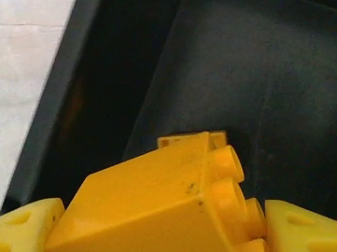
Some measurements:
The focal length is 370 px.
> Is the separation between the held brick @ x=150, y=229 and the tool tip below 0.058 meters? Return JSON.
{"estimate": true}
